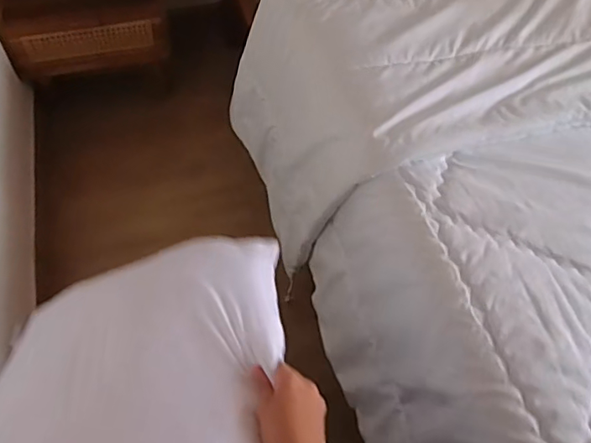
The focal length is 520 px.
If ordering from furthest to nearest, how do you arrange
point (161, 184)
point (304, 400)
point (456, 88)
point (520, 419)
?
point (161, 184) > point (456, 88) > point (520, 419) > point (304, 400)

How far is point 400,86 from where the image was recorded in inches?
40.19

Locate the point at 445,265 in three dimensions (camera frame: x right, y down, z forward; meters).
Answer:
(0.239, 0.068, 0.856)

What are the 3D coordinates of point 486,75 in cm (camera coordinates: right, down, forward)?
(38.2, -29.8, 104.9)

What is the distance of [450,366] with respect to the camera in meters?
0.829

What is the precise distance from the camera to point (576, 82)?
104.7 centimetres

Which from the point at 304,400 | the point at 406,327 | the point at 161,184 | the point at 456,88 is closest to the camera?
the point at 304,400

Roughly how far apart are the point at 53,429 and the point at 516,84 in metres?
0.982

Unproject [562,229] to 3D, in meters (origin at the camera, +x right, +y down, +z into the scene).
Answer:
(0.450, 0.010, 0.906)

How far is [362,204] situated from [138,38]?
1.177 metres

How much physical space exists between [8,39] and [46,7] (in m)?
0.173

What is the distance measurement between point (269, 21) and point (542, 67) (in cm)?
65.1

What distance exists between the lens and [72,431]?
0.493m

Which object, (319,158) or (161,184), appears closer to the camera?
(319,158)

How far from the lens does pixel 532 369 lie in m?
0.773

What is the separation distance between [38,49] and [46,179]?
477 millimetres

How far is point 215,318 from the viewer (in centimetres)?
59.3

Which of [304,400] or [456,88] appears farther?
[456,88]

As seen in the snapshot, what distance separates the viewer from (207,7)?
81.67 inches

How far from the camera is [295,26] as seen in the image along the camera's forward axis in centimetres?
119.7

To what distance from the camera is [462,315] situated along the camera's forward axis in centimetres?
82.2

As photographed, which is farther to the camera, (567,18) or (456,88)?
(567,18)

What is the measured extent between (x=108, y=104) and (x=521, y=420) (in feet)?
5.517
